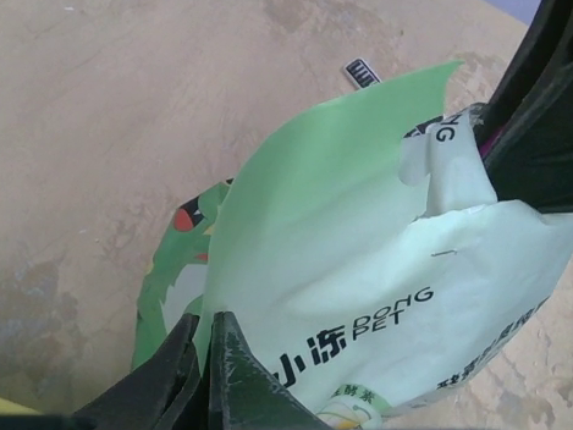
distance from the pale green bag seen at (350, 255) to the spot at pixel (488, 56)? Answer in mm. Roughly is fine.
473
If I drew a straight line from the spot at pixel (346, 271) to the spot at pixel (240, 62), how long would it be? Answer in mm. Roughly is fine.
345
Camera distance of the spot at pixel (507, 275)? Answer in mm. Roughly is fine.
197
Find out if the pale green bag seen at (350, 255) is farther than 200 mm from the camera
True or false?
false
